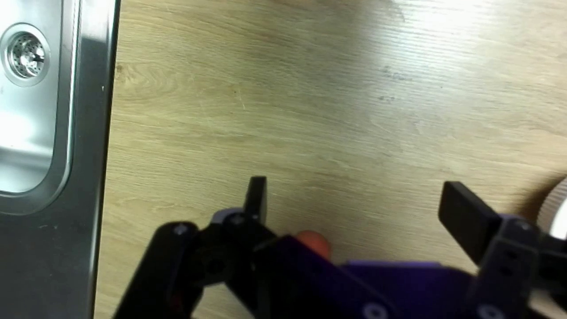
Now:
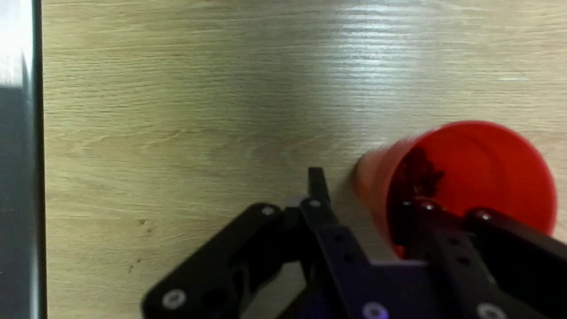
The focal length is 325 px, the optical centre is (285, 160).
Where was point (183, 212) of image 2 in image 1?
hidden
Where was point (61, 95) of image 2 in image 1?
[115, 171]
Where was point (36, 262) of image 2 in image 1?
[93, 254]
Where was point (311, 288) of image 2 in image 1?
on the gripper
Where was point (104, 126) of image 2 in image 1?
[135, 192]
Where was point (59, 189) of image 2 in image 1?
[108, 220]
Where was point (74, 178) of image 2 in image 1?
[117, 217]
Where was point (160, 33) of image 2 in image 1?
[171, 147]
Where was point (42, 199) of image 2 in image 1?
[100, 223]
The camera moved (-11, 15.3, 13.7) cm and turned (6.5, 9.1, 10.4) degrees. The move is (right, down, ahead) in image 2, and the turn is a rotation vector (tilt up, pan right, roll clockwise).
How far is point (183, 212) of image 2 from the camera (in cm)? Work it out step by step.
Same point in image 1: hidden, so can't triangulate
Depth by eye ≈ 24.3 cm
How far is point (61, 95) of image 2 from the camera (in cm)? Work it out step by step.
Same point in image 1: (115, 171)
Lens distortion: small
Corrected for the turn = (115, 171) rotated by (-6.5, -9.1, -10.4) degrees = (48, 251)
Parallax in y = 251 − 95 = 156 px
Pixels from centre = 251 − 160 = 91 px
Depth = (focal length × move down − pixels from centre × move ahead) ÷ parallax = (325 × 15.3 − 91 × 13.7) ÷ 156 = (4972.5 − 1246.7) ÷ 156 = 3725.8 ÷ 156 = 23.9 cm
